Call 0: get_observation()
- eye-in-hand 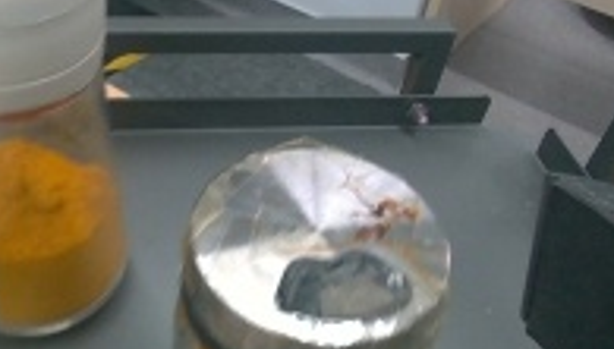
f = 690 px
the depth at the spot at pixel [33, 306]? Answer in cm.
It's about 20.5 cm away.
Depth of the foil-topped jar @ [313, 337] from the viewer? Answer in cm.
Roughly 12.9 cm.
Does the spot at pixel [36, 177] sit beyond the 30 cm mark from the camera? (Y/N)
N
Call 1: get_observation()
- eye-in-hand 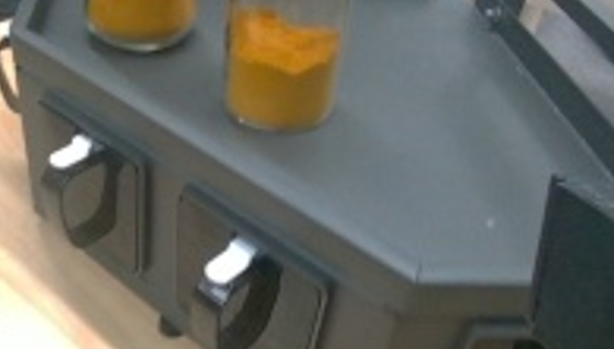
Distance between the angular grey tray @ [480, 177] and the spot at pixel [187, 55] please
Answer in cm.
Just about 17.7 cm.
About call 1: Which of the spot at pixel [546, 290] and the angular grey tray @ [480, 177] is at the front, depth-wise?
Should be the spot at pixel [546, 290].
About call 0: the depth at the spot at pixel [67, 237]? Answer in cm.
About 19.5 cm.
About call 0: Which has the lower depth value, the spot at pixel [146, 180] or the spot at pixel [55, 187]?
The spot at pixel [55, 187], by the look of it.
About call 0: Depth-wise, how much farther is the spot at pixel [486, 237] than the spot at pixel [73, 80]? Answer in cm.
By about 13.2 cm.
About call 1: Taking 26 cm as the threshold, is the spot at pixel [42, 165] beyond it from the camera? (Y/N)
Y
